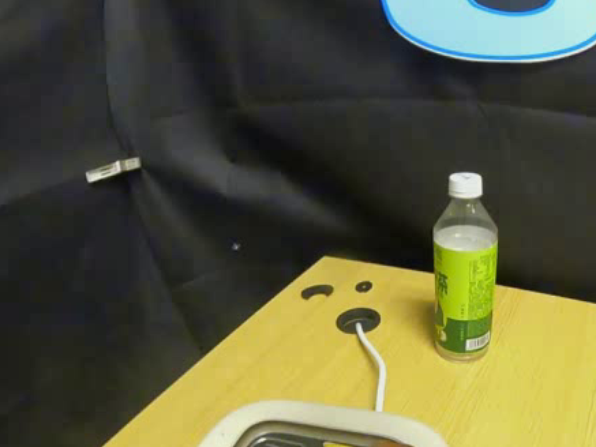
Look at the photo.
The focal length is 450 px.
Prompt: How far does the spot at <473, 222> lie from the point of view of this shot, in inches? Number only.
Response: 15

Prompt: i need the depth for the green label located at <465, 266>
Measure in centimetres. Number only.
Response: 38

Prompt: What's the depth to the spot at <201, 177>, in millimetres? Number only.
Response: 776

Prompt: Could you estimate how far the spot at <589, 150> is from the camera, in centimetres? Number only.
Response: 44

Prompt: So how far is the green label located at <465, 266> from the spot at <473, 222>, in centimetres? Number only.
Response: 5

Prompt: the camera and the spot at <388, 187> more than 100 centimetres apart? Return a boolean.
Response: False

